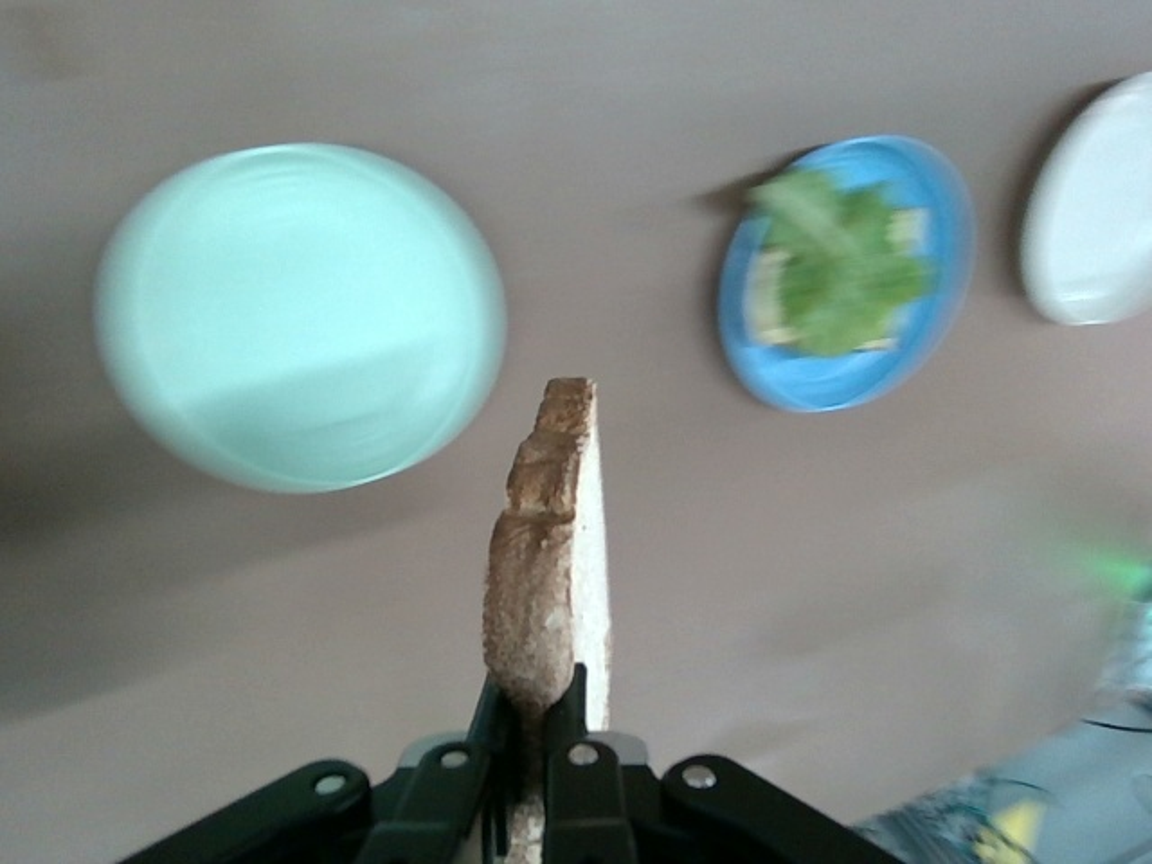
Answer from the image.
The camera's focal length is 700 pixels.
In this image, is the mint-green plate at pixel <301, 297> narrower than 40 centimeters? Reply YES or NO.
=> YES
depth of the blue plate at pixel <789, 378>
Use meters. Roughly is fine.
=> 0.54 meters
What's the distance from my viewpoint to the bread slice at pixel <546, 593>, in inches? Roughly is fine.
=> 5 inches
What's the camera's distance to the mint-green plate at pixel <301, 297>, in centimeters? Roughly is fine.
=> 40 centimeters
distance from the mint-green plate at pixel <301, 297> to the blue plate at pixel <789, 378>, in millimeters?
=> 355 millimeters
